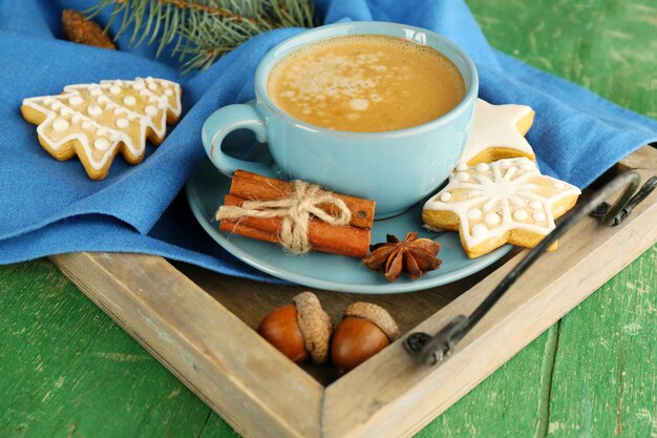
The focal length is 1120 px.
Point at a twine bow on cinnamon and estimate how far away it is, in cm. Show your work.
Location: (293, 213)
Edge pixels: (214, 216), (351, 212)
Span in pixels = √((351 − 214)² + (216 − 212)²) = 137 px
Actual span ≈ 6.1 cm
Distance = focal length × actual span / span in pixels = 1120 × 6.1 / 137 = 49.9 cm
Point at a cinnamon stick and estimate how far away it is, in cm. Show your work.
Location: (316, 232)
Edge pixels: (223, 220), (368, 245)
Span in pixels = √((368 − 223)² + (245 − 220)²) = 147 px
Actual span ≈ 6.6 cm
Distance = focal length × actual span / span in pixels = 1120 × 6.6 / 147 = 50.3 cm
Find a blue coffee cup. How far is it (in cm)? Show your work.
Location: (351, 151)
Edge pixels: (202, 132), (466, 134)
Span in pixels = √((466 − 202)² + (134 − 132)²) = 264 px
Actual span ≈ 12.1 cm
Distance = focal length × actual span / span in pixels = 1120 × 12.1 / 264 = 51.3 cm
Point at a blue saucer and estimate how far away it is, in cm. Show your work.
Location: (331, 264)
Edge pixels: (192, 210), (501, 257)
Span in pixels = √((501 − 192)² + (257 − 210)²) = 313 px
Actual span ≈ 14.0 cm
Distance = focal length × actual span / span in pixels = 1120 × 14.0 / 313 = 50.1 cm
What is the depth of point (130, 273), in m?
0.498
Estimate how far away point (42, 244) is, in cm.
52.3
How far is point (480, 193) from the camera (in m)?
0.518
